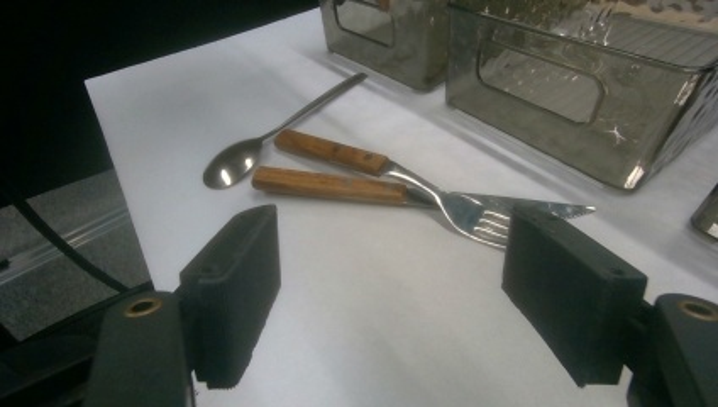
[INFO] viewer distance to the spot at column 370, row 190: 0.223 m.
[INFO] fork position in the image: column 371, row 190
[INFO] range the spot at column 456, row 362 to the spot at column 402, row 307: 0.034 m.
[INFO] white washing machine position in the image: Not found.
